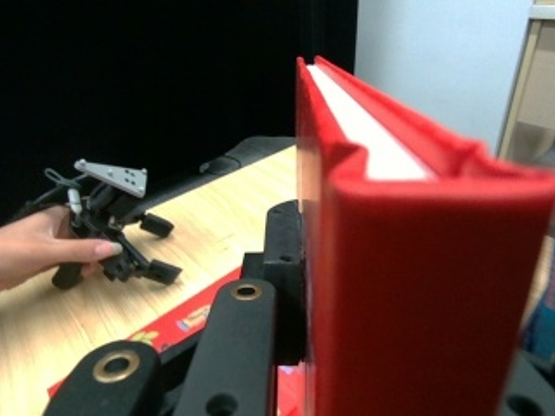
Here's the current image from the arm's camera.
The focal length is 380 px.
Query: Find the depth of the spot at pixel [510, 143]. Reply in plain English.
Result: Depth: 1.45 m.
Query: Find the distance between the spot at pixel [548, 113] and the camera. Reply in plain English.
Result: About 1.30 m.
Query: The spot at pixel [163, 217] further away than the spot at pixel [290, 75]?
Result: No
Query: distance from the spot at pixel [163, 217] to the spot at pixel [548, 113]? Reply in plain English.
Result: Around 1.39 m, point to point.
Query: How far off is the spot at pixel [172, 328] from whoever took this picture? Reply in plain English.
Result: I'd say 0.36 m.
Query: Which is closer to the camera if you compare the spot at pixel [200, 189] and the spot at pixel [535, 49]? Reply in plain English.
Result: The closer one is the spot at pixel [200, 189].
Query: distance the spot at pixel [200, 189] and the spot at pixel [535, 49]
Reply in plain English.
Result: Best guess: 1.28 m.
